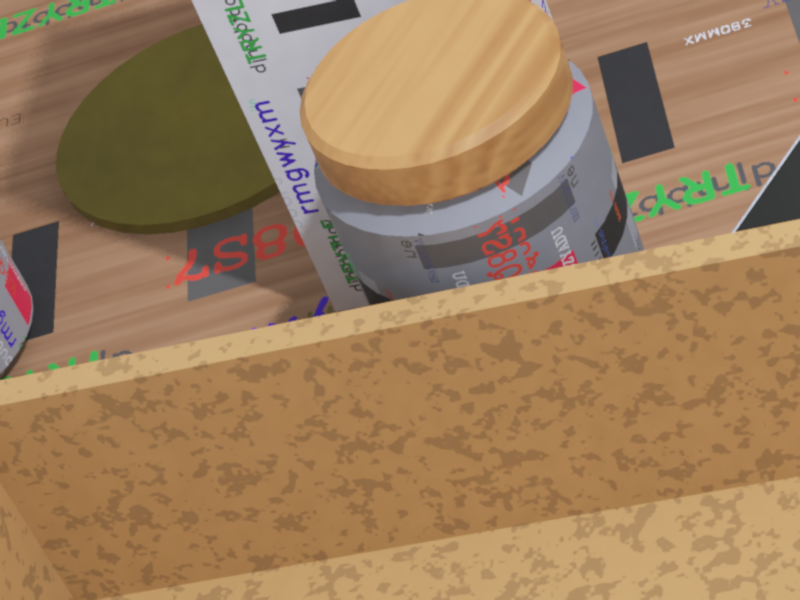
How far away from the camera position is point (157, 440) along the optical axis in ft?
1.883

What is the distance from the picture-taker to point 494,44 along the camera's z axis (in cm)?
55.3

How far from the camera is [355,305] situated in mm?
668

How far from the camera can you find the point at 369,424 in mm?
567

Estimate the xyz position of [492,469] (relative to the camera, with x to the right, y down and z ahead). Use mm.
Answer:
(22, 40, 575)

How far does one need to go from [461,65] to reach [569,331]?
0.216ft

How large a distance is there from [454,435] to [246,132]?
0.199 m

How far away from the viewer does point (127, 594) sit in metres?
0.614

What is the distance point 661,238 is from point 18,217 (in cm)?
21.4

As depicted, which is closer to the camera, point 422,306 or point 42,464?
point 422,306

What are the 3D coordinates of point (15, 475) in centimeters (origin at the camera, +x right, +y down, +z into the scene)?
(-9.3, 4.2, 58.5)

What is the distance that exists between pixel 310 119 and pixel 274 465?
3.33 inches

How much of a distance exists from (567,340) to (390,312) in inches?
1.60

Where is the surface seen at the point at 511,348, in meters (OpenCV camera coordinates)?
(0.025, 0.011, 0.547)

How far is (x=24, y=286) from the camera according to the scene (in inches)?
27.77

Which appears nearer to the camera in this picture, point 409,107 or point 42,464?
point 409,107

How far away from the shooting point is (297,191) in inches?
25.23

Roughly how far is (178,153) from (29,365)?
0.087 m

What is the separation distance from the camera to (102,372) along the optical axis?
565mm

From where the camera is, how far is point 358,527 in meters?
0.592
